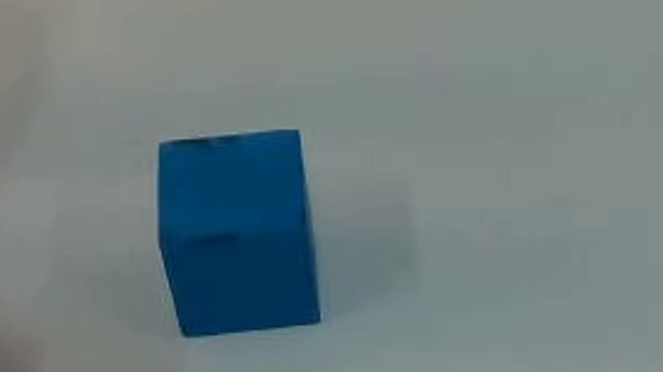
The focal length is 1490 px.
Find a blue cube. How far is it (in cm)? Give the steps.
Position in the image: (238, 253)
Edge pixels: (224, 137), (246, 330)
Size in pixels = sqrt((246 - 224)^2 + (330 - 137)^2) = 194 px
Actual size: about 6.7 cm
Distance = focal length * actual size / size in pixels = 1490 * 6.7 / 194 = 51.5 cm
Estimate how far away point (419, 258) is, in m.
0.550
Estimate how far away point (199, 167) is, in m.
0.511
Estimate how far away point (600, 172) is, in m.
0.577
